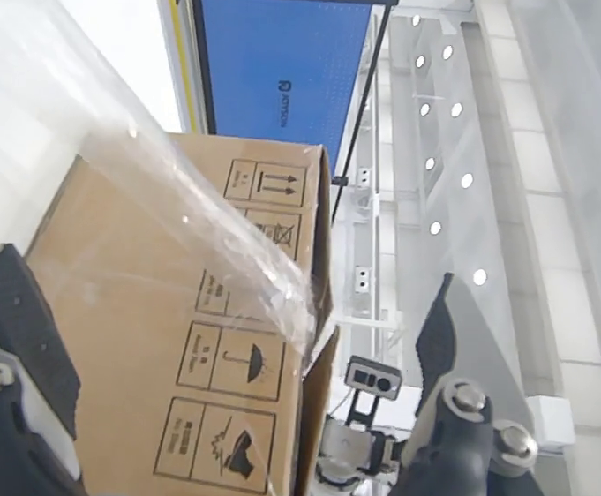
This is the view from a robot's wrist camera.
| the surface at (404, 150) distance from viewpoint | 7.50 meters |
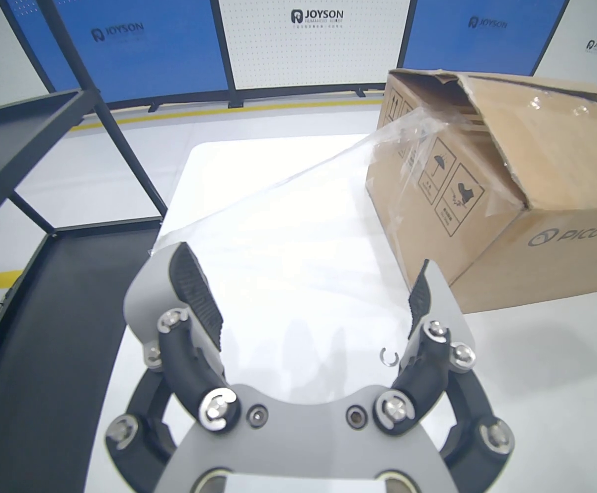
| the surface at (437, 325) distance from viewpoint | 0.08 meters |
